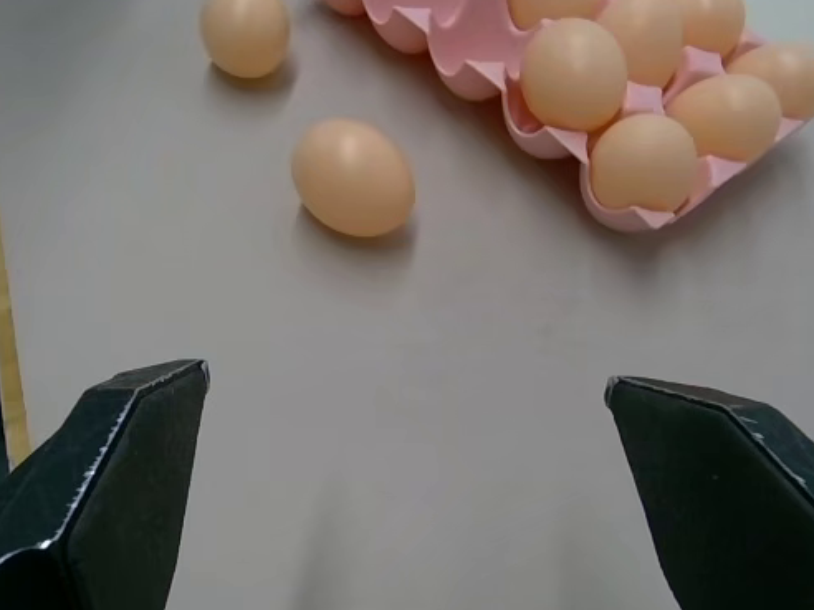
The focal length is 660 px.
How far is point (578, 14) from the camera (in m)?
0.284
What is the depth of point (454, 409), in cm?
21.1
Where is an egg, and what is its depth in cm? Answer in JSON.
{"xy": [351, 174], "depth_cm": 22.6}
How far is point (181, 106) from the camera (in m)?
0.288
